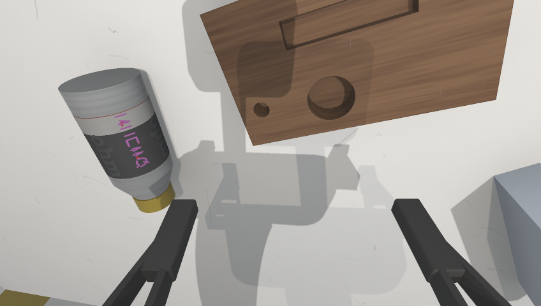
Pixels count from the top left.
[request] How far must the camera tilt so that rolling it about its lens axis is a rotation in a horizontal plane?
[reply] 36°
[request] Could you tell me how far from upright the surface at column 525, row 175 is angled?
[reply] 0°
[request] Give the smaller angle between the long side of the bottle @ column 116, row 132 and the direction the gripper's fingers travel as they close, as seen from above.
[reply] 87°
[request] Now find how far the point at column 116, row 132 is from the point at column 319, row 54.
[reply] 12 centimetres
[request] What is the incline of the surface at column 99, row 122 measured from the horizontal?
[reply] 16°
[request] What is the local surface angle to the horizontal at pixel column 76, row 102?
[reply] 5°
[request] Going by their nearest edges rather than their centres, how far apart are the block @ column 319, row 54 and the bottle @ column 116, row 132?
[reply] 5 centimetres
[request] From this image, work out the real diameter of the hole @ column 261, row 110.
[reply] 1 centimetre
